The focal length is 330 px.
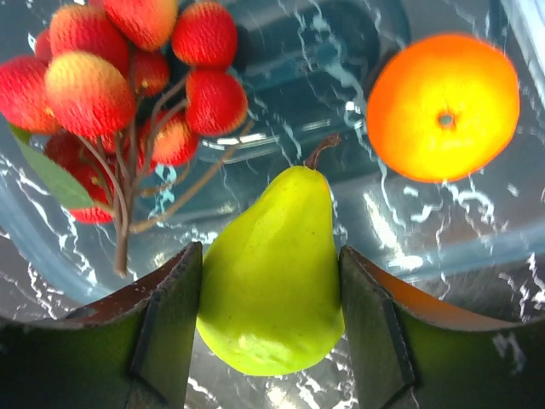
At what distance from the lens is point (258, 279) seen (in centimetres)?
12.5

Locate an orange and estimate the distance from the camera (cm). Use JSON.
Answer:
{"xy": [443, 106], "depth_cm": 15.6}

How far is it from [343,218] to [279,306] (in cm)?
15.1

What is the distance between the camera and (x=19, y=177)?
0.29m

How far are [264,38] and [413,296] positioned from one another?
7.77 inches

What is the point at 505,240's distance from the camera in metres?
0.25

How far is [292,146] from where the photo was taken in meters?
0.25

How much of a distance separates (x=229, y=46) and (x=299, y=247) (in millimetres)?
137

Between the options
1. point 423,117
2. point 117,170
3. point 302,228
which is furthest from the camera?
point 117,170

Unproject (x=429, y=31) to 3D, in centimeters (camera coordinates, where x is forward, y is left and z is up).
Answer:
(20.7, -9.7, 11.1)

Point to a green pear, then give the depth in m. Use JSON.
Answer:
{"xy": [272, 290], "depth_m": 0.124}

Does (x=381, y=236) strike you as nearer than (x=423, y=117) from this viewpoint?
No

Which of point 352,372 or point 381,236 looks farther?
point 381,236

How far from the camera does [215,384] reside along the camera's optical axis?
93 mm

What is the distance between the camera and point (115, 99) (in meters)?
0.16

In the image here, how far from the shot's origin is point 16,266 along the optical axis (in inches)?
12.92

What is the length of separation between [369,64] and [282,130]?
7.3 centimetres

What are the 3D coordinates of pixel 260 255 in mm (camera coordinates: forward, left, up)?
(130, 6, -18)

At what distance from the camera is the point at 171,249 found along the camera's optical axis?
294 millimetres
